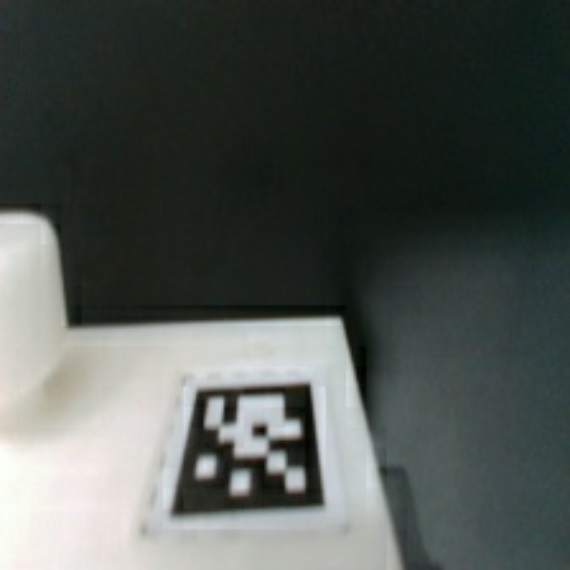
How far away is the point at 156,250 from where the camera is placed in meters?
0.083

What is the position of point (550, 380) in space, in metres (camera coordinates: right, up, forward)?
(0.060, -0.013, 0.093)

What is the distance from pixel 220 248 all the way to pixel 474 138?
5.3 centimetres

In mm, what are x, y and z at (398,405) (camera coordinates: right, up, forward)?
(25, -16, 93)

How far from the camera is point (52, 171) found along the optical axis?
7.9 cm

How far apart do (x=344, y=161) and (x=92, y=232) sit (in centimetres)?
5.2

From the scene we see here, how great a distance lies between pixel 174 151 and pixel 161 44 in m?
0.011

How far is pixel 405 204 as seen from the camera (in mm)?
83

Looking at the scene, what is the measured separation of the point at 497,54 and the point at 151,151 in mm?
68

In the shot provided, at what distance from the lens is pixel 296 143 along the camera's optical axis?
0.261ft

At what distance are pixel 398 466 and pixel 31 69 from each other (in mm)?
90

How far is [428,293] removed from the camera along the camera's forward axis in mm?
87

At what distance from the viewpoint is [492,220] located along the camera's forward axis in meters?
0.084

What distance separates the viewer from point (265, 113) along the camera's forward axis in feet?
0.257

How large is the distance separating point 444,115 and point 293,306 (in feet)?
0.122

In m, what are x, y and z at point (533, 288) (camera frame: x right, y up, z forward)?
(0.053, -0.001, 0.088)

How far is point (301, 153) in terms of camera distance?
0.263ft

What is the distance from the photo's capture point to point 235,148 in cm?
7.9
